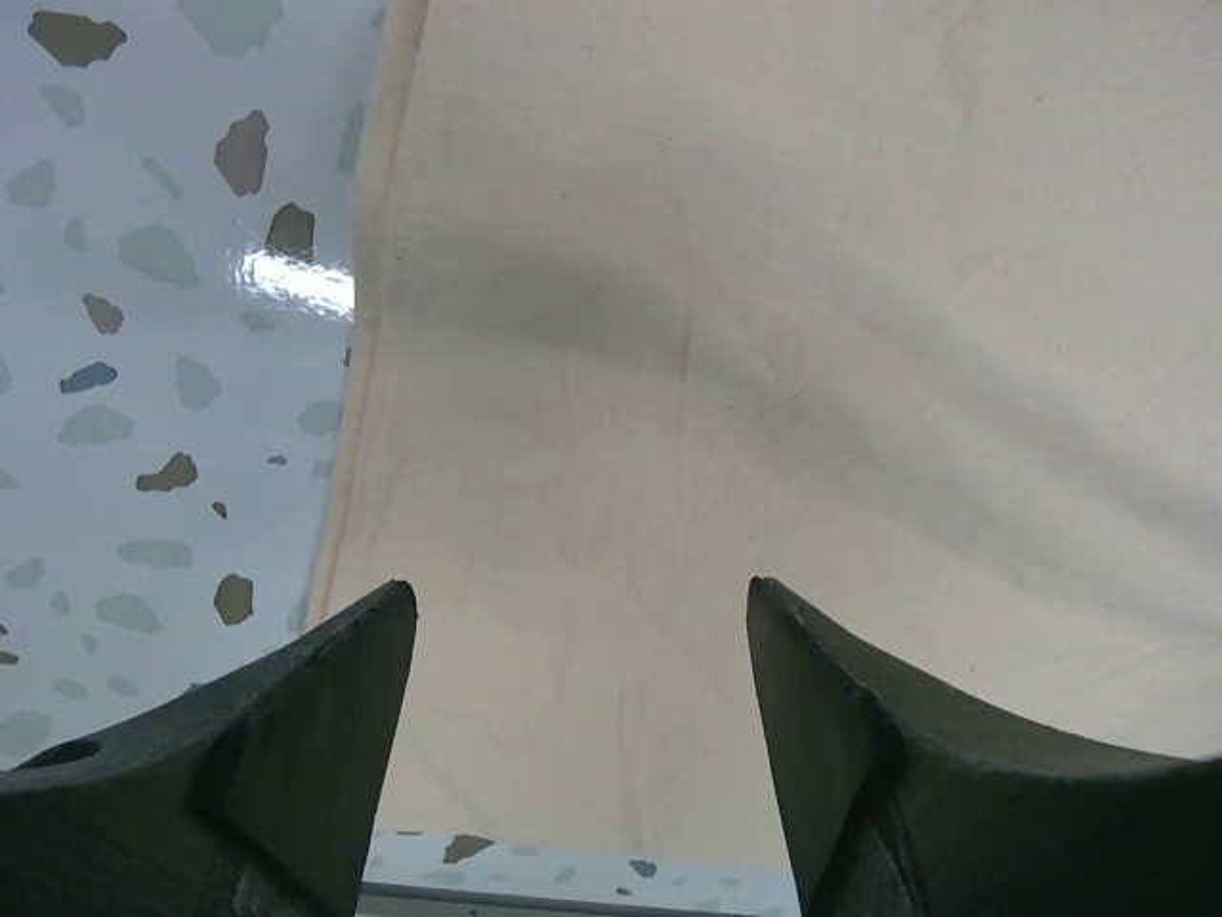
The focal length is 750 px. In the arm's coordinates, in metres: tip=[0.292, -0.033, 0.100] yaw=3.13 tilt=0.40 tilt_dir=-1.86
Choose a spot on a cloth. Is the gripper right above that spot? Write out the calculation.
Cloth: at (825, 297)
Where the gripper would land: (560, 416)
Error right in the picture ≈ 0.080 m
Error up in the picture ≈ 0.035 m
Picture right, in the arm's axes = (cos(yaw), sin(yaw)) = (cos(3.13), sin(3.13)) = (-1.000, 0.012)
Picture up, in the arm's axes = (-sin(yaw), cos(yaw)) = (-0.012, -1.000)
Move = error right × picture right + error up × picture up = 0.080 × (-1.000, 0.012) + 0.035 × (-0.012, -1.000) = (-0.080, -0.034) m
Target = tip + move = (0.292, -0.033) + (-0.080, -0.034) = (0.212, -0.067) m
Length of the move = √((-0.080)² + (-0.034)²) = 0.087 m
Lined up (within 0.02 m)? 0.087 ≥ 0.02, so no
